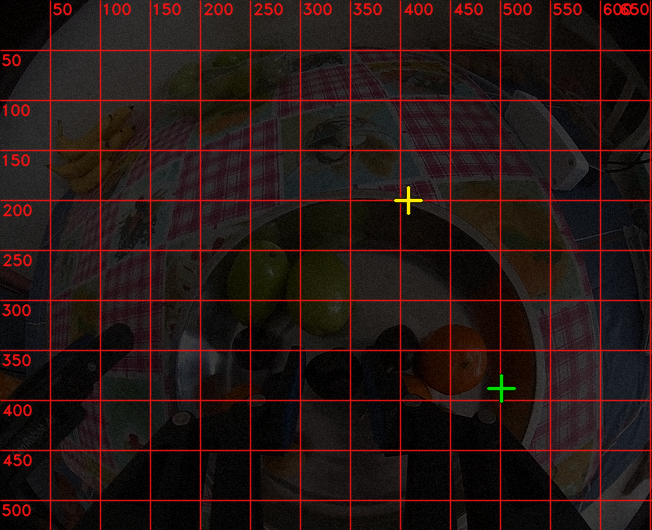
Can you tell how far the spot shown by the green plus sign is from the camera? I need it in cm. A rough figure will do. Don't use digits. twelve centimetres
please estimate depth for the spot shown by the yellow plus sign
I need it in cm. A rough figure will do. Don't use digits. fourteen centimetres
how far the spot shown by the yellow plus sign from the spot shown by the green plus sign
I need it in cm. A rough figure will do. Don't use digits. thirteen centimetres
